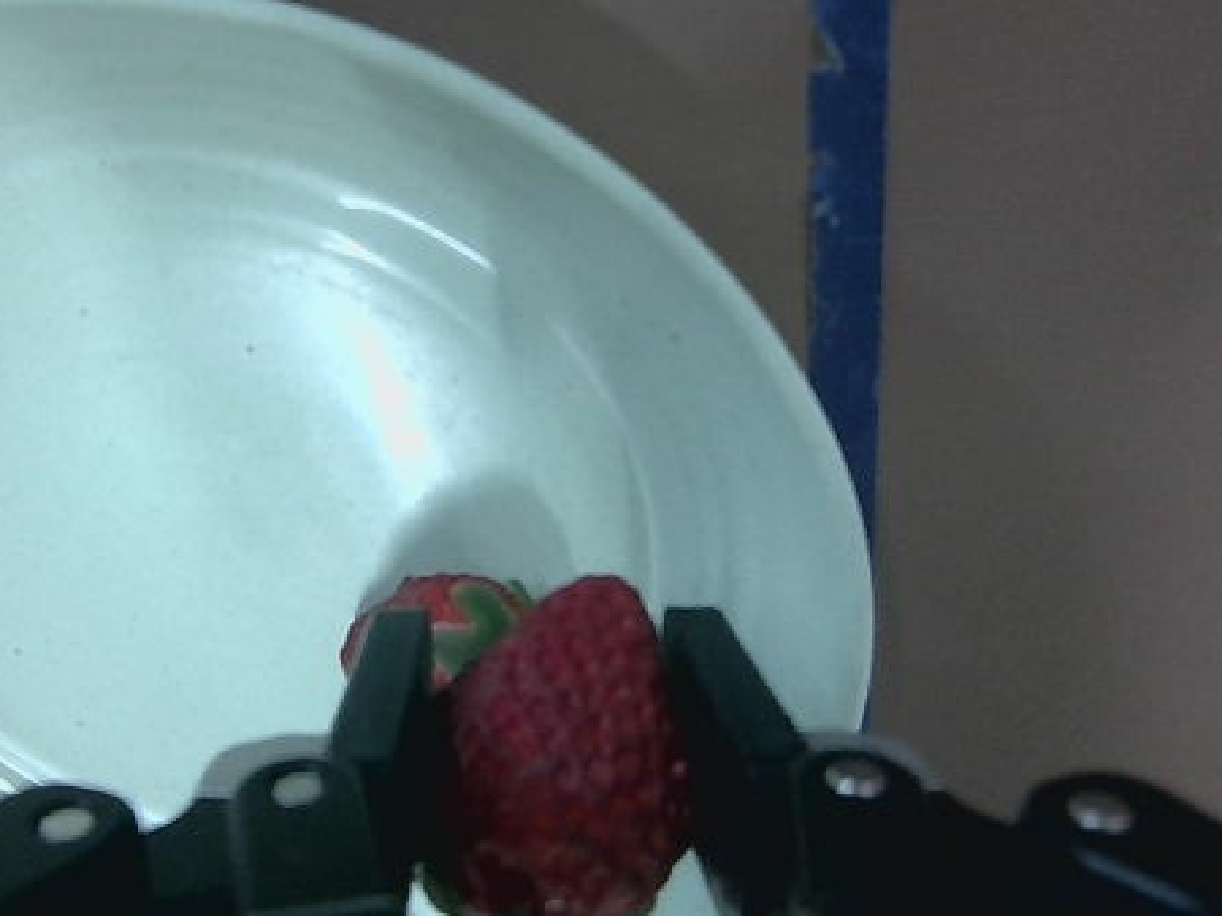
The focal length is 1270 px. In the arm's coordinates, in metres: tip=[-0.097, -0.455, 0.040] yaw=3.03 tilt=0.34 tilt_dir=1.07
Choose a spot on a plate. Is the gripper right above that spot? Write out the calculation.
Plate: at (47, 334)
Going straight down, the gripper lands at: (549, 684)
Offset right in the image ≈ -0.078 m
Offset up in the image ≈ 0.026 m
Image right, in the arm's axes = (cos(yaw), sin(yaw)) = (cos(3.03), sin(3.03)) = (-0.994, 0.111)
Image up, in the arm's axes = (-sin(yaw), cos(yaw)) = (-0.111, -0.994)
Move = offset right × image right + offset up × image up = -0.078 × (-0.994, 0.111) + 0.026 × (-0.111, -0.994) = (0.075, -0.035) m
Target = tip + move = (-0.097, -0.455) + (0.075, -0.035) = (-0.022, -0.490) m
Length of the move = √(0.075² + (-0.035)²) = 0.083 m
Lined up (within 0.02 m)? 0.083 ≥ 0.02, so no
